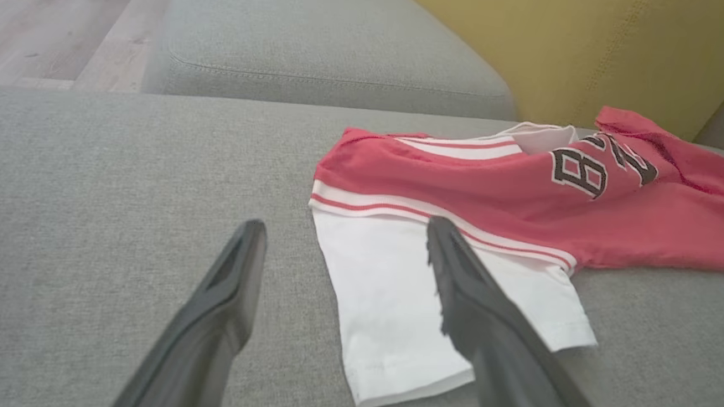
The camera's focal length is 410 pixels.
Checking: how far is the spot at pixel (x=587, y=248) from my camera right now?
9.9 in.

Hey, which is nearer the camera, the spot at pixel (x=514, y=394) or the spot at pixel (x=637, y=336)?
The spot at pixel (x=514, y=394).

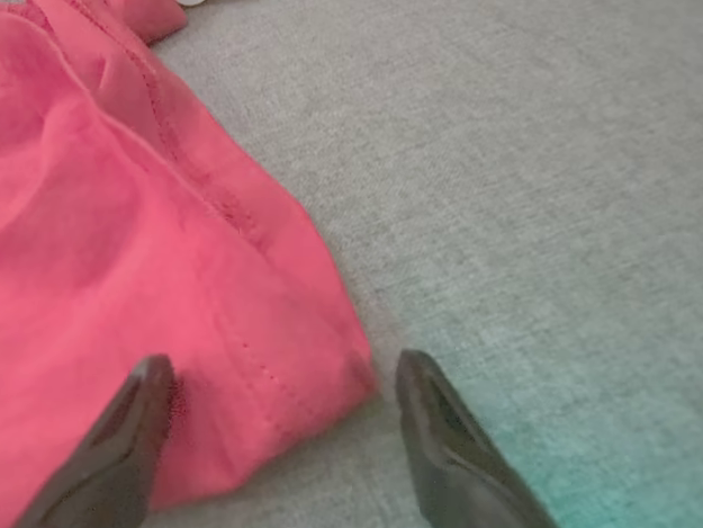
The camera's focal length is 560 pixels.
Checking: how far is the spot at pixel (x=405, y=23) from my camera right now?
7.5 in.

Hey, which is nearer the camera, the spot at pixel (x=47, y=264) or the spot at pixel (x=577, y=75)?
The spot at pixel (x=47, y=264).

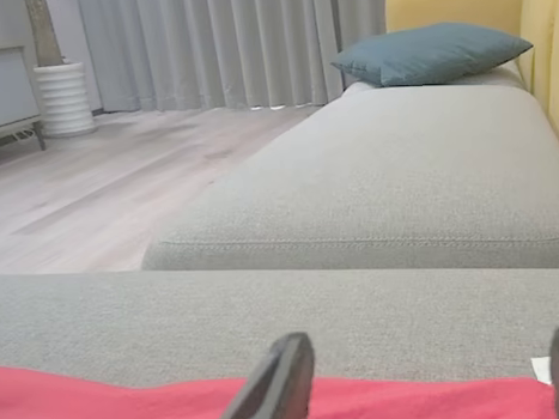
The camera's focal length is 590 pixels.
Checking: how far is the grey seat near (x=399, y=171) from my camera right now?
29.9 in.

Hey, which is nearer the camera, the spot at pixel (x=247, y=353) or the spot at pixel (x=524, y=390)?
The spot at pixel (x=524, y=390).

